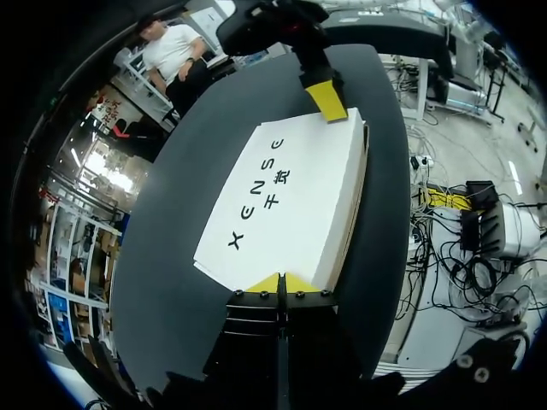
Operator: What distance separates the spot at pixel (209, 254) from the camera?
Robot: 16.1 cm
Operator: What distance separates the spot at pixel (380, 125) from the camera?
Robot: 20.0 cm
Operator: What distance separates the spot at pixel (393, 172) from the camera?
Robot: 17.2 cm
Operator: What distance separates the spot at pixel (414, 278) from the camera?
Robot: 65.1 cm
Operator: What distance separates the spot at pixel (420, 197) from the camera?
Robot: 75.9 cm
